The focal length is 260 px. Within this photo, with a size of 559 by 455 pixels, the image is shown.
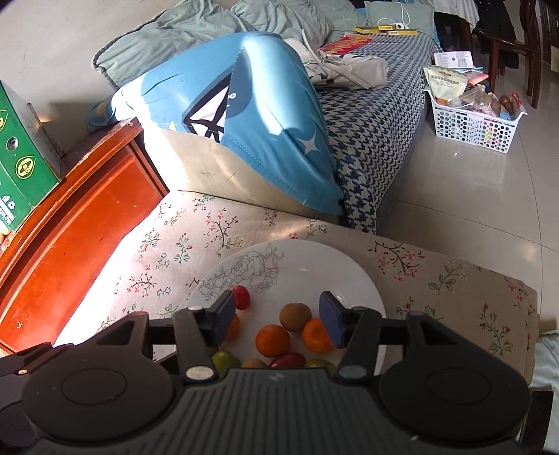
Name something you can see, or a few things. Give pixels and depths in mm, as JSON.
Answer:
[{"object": "sofa", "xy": [377, 116], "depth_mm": 442}, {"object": "blue cushion", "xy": [244, 116], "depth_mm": 239}, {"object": "white basket", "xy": [472, 130], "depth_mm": 746}]

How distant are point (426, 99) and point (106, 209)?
1141mm

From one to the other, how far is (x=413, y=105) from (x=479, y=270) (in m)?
0.652

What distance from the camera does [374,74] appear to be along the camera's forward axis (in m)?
0.441

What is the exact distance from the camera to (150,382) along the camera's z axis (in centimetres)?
4.9

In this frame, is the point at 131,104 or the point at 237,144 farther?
the point at 131,104

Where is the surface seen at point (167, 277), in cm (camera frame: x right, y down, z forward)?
(-14.6, 5.7, 32.6)

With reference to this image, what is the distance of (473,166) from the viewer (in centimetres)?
75.1

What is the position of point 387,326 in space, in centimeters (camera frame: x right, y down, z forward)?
(4.1, 3.3, 8.4)

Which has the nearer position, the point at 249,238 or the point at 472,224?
the point at 249,238

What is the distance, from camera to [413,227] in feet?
2.230

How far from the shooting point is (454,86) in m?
0.667

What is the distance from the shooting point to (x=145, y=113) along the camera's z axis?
333mm

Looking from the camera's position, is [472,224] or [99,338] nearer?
[99,338]

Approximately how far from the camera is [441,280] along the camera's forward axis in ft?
0.694

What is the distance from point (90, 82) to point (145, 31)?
21.8 cm

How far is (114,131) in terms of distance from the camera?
1.149ft

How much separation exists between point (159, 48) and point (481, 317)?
32.05 inches
